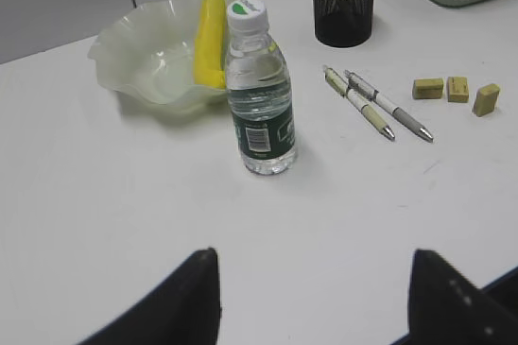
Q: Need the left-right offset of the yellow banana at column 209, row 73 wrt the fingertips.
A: Left: 0.110 metres
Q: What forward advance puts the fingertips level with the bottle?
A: 0.285 metres
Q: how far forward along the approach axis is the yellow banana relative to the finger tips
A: 0.421 metres
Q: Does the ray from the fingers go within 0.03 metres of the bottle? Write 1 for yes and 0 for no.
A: 0
